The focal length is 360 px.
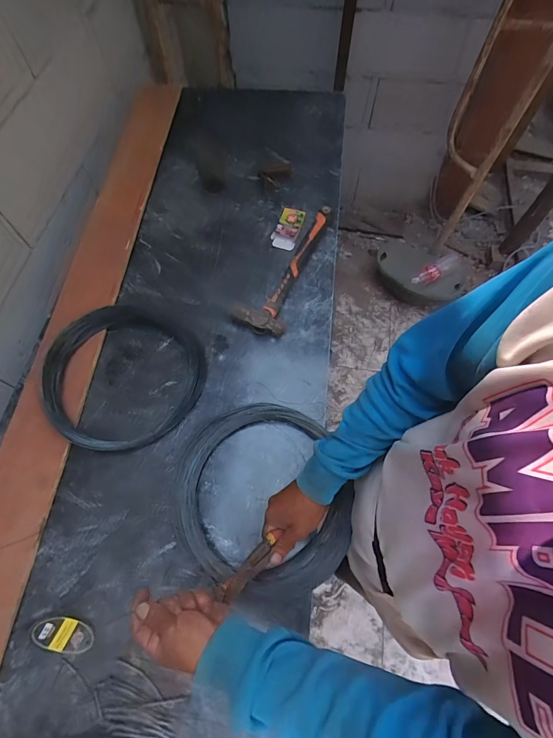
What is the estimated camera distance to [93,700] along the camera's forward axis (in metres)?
0.508

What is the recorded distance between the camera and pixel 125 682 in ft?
1.697

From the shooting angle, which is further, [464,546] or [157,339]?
[157,339]

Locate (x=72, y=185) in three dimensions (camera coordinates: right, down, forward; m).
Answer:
(-0.519, -0.466, 0.910)

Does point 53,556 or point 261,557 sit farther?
point 53,556

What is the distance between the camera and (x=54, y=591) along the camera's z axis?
564mm

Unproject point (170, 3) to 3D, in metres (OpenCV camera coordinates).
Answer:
(-0.304, -1.043, 1.023)

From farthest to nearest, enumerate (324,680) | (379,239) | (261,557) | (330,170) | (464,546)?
(379,239) > (330,170) > (261,557) > (324,680) > (464,546)

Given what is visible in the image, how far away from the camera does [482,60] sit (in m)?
1.220

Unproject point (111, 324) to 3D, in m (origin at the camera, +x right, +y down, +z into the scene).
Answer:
(-0.337, -0.091, 0.732)

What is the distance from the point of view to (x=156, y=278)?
80.4 cm

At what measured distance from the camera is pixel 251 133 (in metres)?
0.948

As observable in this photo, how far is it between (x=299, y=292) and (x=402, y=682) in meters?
0.644

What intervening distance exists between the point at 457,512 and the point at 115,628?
1.797 ft

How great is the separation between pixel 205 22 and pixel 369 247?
1.121m

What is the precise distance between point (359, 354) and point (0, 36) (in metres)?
1.388

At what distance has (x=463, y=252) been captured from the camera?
1.830 meters

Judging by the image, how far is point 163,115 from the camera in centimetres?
101.3

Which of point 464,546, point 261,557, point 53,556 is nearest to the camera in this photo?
point 464,546

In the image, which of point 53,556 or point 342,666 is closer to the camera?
point 342,666

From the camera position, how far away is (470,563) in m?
0.252

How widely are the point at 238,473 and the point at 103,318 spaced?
0.415m

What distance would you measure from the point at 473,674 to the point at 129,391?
63.7 cm
